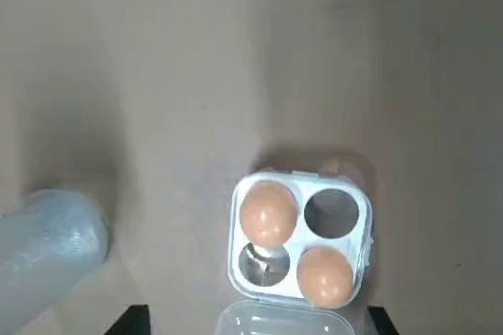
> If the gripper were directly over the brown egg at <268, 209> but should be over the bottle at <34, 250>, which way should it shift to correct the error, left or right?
Left
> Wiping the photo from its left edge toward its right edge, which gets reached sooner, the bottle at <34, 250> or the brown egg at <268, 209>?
The bottle
